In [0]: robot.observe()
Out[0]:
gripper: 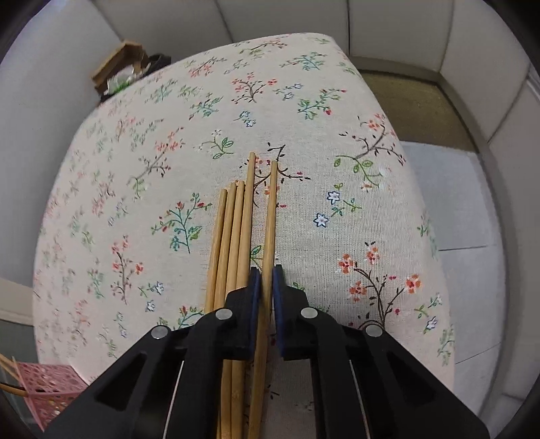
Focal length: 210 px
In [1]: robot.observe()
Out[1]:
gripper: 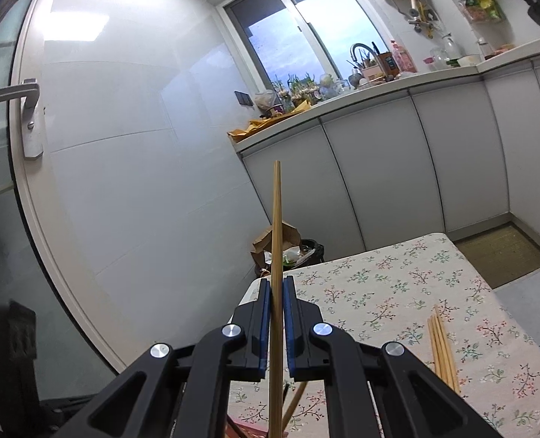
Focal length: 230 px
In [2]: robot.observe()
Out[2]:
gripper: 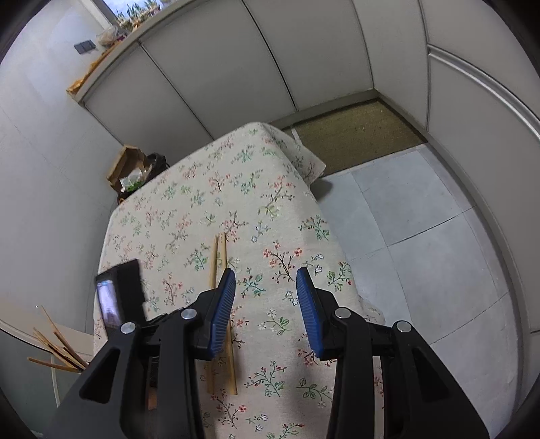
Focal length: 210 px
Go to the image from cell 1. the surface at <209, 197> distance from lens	0.806 metres
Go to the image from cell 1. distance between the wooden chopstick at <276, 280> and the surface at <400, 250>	0.520 metres
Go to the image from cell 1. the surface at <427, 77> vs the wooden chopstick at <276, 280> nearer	the wooden chopstick at <276, 280>
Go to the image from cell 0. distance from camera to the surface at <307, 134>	0.152 metres
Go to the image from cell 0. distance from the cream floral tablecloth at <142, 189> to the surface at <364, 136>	0.204 metres
